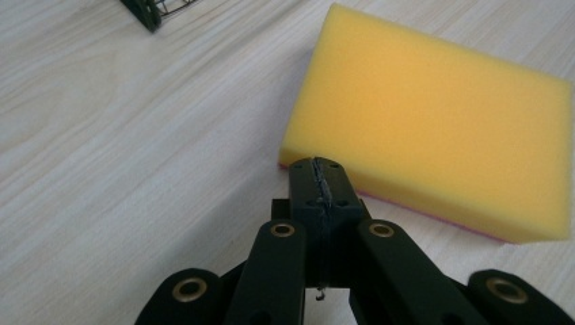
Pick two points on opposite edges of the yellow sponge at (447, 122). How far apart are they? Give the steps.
Real size: about 7.2 cm
Edge pixels: (418, 211), (472, 50)
Size in pixels = sqrt((472 - 418)^2 + (211 - 50)^2) = 170 px
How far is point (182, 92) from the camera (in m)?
0.142
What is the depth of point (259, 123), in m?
0.140
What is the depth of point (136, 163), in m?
0.131
